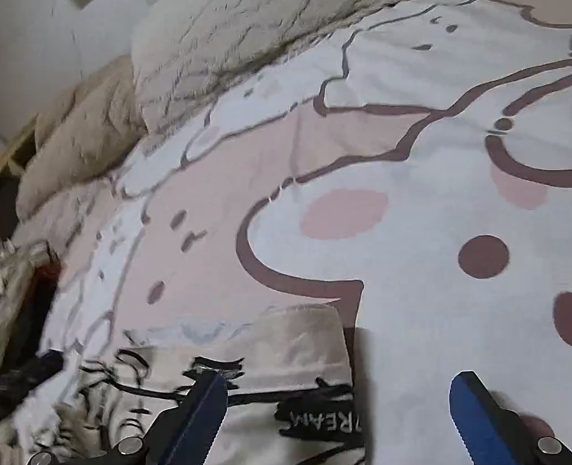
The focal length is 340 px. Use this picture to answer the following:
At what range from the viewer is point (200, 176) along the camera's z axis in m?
0.395

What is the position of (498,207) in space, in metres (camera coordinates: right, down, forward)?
(0.103, -0.016, 0.144)

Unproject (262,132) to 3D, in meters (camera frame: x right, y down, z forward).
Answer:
(-0.027, -0.110, 0.364)

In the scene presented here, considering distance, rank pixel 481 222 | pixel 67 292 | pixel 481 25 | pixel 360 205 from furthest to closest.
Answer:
pixel 67 292 > pixel 481 25 > pixel 360 205 > pixel 481 222

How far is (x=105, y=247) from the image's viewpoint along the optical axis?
50.8 centimetres

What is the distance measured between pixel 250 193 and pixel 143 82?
0.543 m

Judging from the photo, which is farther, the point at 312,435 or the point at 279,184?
the point at 279,184

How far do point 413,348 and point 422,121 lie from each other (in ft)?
0.531

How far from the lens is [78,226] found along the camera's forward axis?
680mm

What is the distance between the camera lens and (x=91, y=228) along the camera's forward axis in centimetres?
63.2

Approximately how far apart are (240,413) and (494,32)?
1.218ft

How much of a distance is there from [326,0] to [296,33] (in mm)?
77

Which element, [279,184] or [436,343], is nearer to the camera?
[436,343]

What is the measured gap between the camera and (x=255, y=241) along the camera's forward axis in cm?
25.0

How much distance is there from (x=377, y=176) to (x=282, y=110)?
20.0 cm

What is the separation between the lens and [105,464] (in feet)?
0.202

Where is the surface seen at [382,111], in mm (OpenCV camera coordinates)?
(74, -99, 255)

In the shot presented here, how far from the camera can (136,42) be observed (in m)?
0.685

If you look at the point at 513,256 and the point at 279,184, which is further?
the point at 279,184

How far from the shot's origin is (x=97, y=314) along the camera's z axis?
379 mm

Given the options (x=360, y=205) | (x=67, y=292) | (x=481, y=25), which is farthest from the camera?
(x=67, y=292)

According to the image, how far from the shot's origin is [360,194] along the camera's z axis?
211 mm

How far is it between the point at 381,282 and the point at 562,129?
5.61 inches
